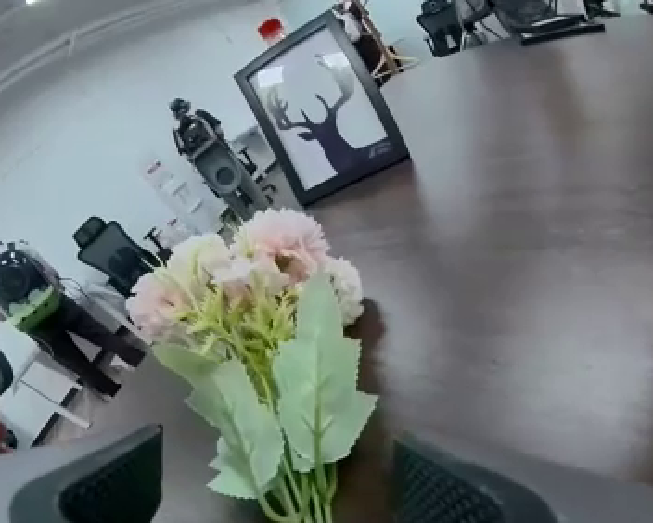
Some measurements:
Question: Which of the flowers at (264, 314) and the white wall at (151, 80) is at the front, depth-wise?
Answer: the flowers

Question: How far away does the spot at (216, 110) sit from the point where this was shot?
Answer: 358 centimetres

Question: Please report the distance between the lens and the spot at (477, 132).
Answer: 30 centimetres

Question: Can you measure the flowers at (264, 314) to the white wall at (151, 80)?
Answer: 425 centimetres

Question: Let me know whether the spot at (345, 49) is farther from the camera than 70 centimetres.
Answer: no

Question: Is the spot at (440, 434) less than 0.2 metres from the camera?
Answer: yes

